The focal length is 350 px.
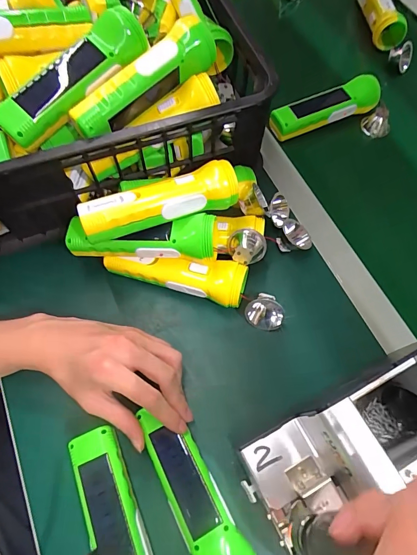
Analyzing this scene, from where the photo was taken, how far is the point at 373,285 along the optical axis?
46.9 cm

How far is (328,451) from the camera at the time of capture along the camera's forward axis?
10.97 inches

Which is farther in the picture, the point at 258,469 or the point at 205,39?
the point at 205,39

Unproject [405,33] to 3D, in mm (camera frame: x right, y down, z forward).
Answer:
(327, -406, 585)

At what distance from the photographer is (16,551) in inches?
15.22

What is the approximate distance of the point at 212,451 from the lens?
360mm

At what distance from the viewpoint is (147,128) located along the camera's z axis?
346 mm

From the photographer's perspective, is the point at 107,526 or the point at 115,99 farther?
the point at 115,99

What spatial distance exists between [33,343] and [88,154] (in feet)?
0.641

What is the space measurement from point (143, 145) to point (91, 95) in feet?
0.214

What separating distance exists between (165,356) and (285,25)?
761mm

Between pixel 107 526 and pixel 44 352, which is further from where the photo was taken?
pixel 44 352

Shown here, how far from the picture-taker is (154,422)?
337mm

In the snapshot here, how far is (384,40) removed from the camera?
611 millimetres

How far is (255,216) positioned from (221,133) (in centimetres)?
11.1

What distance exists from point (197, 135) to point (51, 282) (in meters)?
0.245

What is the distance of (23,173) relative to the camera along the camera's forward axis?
0.344 meters

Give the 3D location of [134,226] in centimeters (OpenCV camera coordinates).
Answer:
(-7.5, -5.2, 35.9)

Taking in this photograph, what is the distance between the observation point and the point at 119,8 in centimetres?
35.2

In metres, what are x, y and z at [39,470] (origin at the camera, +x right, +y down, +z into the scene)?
(-0.167, 0.190, 0.347)

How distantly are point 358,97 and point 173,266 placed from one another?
38.7 cm

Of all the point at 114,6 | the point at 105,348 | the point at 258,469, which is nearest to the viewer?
the point at 258,469

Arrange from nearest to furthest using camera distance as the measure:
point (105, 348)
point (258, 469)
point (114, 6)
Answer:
point (258, 469) < point (105, 348) < point (114, 6)
